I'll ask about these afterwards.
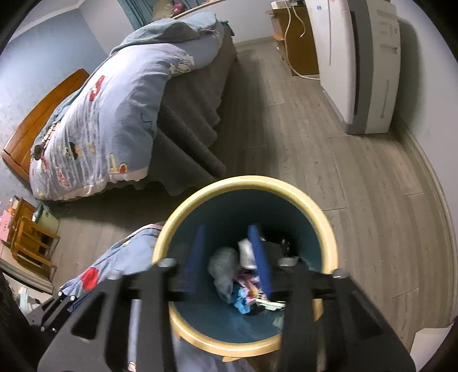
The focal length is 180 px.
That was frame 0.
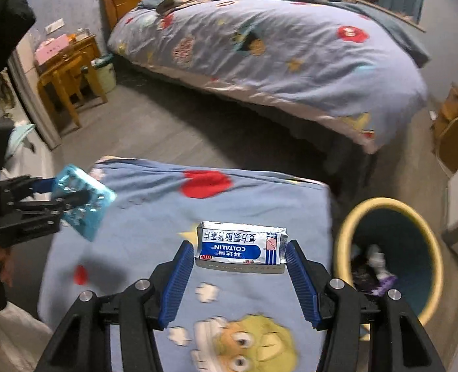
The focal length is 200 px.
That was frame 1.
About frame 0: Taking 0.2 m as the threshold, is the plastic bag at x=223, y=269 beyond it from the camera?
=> Yes.
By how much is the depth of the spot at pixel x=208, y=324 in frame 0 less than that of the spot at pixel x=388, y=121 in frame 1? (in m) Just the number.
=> 0.042
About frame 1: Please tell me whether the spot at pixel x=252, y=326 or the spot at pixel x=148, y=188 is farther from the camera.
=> spot at pixel x=148, y=188
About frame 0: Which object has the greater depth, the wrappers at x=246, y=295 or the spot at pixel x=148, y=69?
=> wrappers at x=246, y=295
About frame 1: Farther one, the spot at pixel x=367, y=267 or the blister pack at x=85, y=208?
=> spot at pixel x=367, y=267
